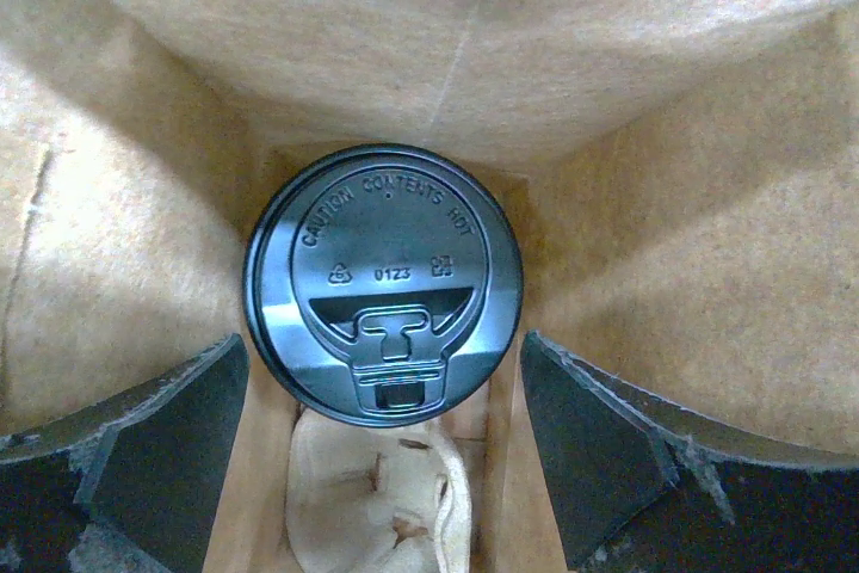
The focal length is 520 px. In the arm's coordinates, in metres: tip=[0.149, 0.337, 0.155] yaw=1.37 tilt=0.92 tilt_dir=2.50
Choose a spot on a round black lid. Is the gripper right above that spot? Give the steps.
Round black lid: pixel (382, 267)
Where the gripper would land: (379, 344)
Offset right in the image ≈ 0.002 m
Offset up in the image ≈ 0.023 m
Image right, in the arm's axes = (cos(yaw), sin(yaw)) = (cos(1.37), sin(1.37)) = (0.199, 0.980)
Image up, in the arm's axes = (-sin(yaw), cos(yaw)) = (-0.980, 0.199)
Move = offset right × image right + offset up × image up = 0.002 × (0.199, 0.980) + 0.023 × (-0.980, 0.199) = (-0.022, 0.007) m
New position = tip + move = (0.149, 0.337) + (-0.022, 0.007) = (0.127, 0.344) m
Length of the move = √((-0.022)² + 0.007²) = 0.023 m
Lined up (within 0.02 m)? 0.023 ≥ 0.02, so no
